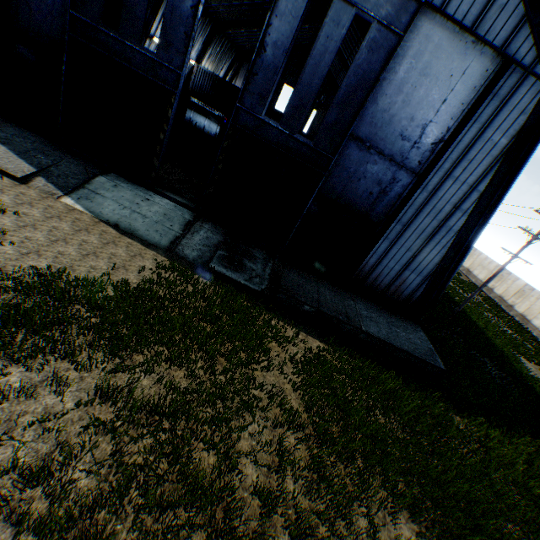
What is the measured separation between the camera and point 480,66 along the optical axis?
383 inches

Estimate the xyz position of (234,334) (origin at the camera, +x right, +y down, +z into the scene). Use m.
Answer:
(-1.10, 2.02, 8.46)

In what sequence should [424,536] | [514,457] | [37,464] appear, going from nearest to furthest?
[37,464], [424,536], [514,457]

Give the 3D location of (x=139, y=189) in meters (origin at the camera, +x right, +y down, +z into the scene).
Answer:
(-6.03, -3.73, 12.48)

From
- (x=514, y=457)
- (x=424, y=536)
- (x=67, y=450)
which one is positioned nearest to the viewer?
(x=67, y=450)

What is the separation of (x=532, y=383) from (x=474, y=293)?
617 centimetres

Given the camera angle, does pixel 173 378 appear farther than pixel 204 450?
Yes

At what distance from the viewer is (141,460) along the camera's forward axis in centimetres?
505

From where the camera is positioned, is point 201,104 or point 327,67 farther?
point 201,104

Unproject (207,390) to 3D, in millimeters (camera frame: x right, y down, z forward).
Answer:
(-1577, 3016, 6773)

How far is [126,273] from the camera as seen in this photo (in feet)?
28.7

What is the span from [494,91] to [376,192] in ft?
17.0

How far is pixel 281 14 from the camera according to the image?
956 centimetres

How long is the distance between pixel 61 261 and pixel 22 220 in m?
2.25

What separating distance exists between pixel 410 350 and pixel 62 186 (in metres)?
16.0

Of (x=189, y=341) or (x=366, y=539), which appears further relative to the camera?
(x=189, y=341)

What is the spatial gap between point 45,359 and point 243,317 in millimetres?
5243

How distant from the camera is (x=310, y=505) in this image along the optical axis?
18.8 ft

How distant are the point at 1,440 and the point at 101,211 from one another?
8.46 m

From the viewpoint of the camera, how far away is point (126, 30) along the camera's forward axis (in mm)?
10273

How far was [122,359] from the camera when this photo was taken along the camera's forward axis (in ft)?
21.1

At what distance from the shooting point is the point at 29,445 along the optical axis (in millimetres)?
4539

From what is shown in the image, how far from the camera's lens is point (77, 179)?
11.2 metres
